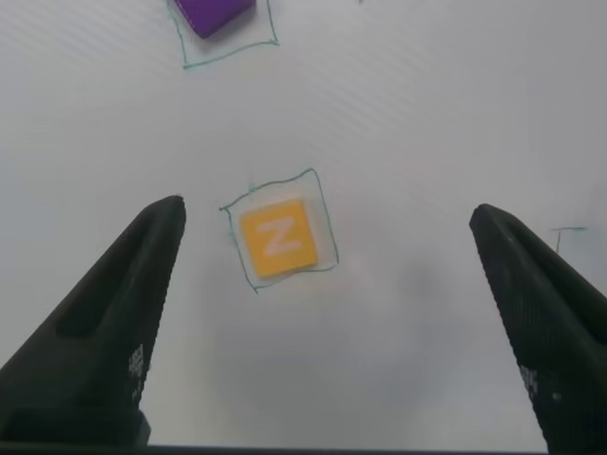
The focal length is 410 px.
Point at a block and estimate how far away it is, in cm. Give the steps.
Location: (277, 233)
Opposite edges: (269, 205), (287, 271)
Span in the image = √((287 − 269)² + (271 − 205)²) = 68 px
True span ≈ 3.3 cm
Depth = focal length × true span ÷ span in the image = 410 × 3.3 ÷ 68 = 19.9 cm
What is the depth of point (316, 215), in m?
0.204
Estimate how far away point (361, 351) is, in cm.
21.9
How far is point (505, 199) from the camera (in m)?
0.199
